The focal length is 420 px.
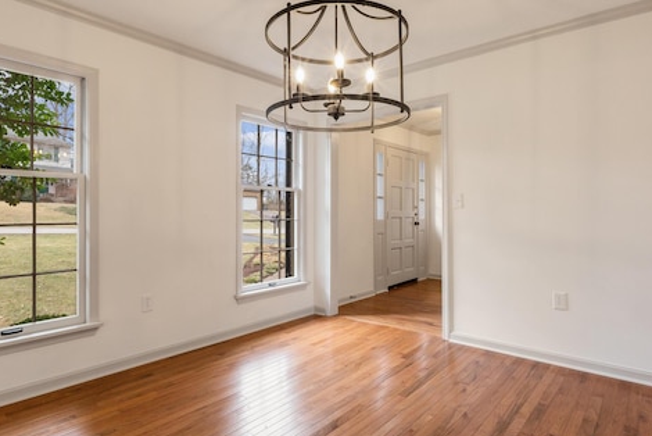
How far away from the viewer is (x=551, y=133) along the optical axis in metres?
3.24

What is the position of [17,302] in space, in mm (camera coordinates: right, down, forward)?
(-2016, 549, 2707)

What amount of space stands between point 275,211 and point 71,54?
2251mm

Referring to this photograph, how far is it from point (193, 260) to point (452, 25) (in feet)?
9.32

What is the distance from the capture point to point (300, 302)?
4626mm

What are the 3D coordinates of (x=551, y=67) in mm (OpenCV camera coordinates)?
(1750, -1168, 3235)

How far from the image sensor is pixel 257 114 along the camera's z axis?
13.5 feet

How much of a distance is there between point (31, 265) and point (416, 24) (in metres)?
3.23

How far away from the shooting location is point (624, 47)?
2929 millimetres

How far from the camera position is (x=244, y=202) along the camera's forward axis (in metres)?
4.10

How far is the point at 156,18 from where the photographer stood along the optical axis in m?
3.07

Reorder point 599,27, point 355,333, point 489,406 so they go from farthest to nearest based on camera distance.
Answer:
point 355,333
point 599,27
point 489,406

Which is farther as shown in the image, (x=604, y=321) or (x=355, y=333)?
(x=355, y=333)

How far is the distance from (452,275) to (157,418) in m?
2.60

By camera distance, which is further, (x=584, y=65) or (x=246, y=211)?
(x=246, y=211)

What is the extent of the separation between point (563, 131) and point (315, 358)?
2.62 meters

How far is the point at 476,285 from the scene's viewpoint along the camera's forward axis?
3640mm

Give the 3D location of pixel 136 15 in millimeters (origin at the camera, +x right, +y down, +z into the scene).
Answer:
(-1376, -1465, 3018)

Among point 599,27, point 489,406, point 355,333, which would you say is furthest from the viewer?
point 355,333

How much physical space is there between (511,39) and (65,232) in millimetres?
3704

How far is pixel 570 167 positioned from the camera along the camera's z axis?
3.15m

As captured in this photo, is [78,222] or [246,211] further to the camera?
[246,211]

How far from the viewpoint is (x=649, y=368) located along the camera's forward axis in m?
2.86
